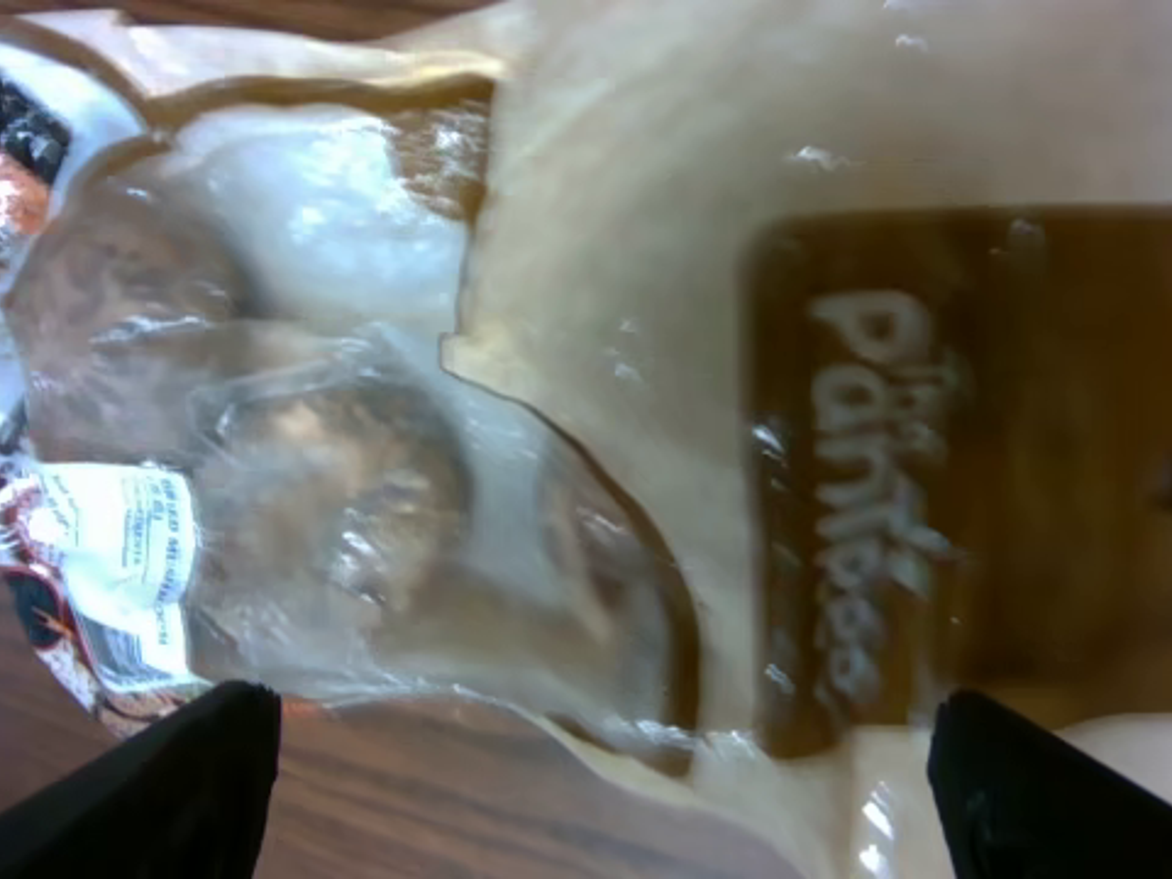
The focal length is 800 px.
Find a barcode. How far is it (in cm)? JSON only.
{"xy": [130, 675], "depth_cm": 15.3}
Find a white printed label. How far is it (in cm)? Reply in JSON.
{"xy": [108, 523], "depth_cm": 14.4}
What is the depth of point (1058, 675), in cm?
11.7
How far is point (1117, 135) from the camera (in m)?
0.10
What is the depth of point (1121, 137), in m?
0.10
